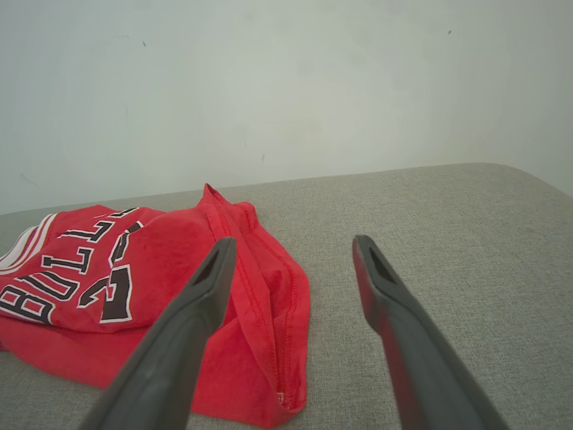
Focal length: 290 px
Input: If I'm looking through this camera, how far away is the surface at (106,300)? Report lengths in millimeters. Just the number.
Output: 238
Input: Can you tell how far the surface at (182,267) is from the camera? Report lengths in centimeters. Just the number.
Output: 24.1
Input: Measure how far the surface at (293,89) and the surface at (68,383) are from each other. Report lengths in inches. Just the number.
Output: 21.0
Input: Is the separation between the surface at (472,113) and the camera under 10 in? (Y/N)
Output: N
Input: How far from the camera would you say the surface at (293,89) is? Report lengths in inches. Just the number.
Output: 22.2
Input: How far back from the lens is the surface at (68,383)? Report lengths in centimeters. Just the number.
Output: 21.3
